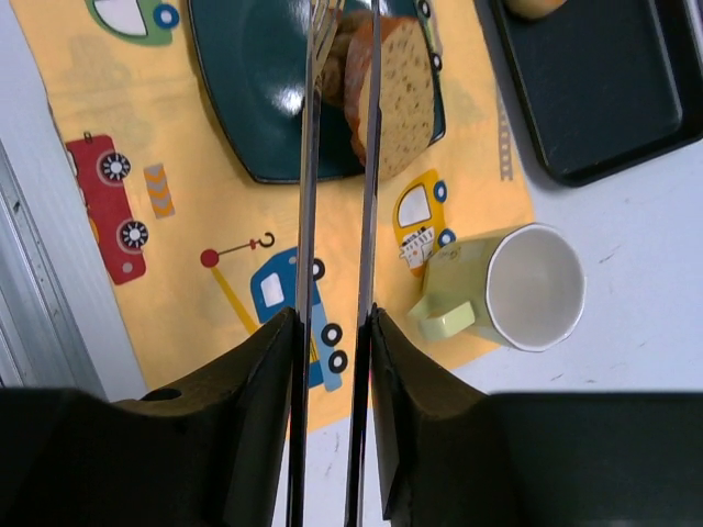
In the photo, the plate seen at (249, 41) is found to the left of the gripper.
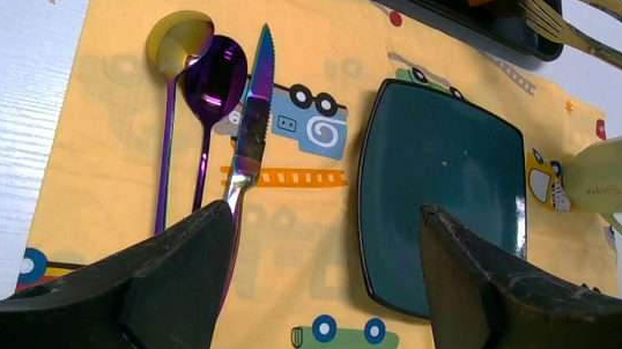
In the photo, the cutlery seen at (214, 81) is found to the left of the gripper.
